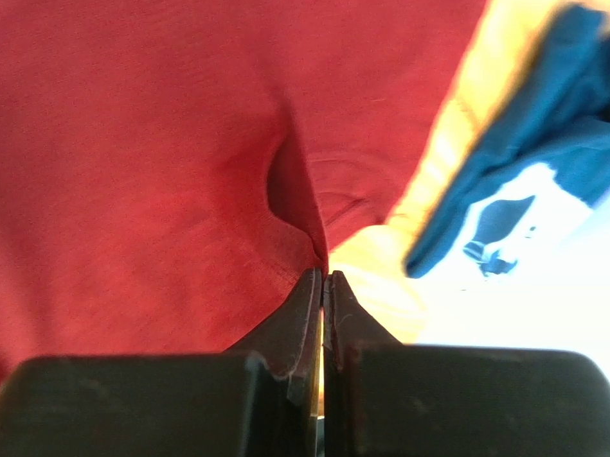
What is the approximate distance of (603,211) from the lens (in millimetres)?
417

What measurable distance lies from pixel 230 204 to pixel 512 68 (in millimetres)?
209

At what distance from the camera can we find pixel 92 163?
0.164 meters

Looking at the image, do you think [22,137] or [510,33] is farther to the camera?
[510,33]

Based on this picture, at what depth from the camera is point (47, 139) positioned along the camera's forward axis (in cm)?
15.1

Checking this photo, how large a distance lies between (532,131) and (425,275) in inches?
5.12

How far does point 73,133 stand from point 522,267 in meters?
0.403

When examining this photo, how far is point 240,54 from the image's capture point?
0.558 feet

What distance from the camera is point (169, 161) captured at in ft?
0.590

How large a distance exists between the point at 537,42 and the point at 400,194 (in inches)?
5.45

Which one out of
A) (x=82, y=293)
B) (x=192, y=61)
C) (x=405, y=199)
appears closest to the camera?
(x=192, y=61)

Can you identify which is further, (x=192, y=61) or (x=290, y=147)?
(x=290, y=147)

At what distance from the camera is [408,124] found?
238 millimetres

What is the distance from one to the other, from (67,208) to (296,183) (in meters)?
0.102

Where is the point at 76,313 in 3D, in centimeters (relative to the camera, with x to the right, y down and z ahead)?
(-10.5, 3.9, 19.4)

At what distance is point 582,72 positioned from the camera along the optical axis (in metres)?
0.263

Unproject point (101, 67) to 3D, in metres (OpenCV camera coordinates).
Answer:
(-0.072, -0.057, 0.148)

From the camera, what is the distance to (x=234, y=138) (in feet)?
0.625

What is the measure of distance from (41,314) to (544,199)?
0.353 m

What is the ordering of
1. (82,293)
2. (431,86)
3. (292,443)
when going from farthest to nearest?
1. (431,86)
2. (82,293)
3. (292,443)

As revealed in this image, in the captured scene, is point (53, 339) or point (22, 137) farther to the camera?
point (53, 339)

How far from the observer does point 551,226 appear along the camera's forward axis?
0.382m

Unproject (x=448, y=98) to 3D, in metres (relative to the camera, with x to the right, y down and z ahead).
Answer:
(0.085, -0.077, 0.241)
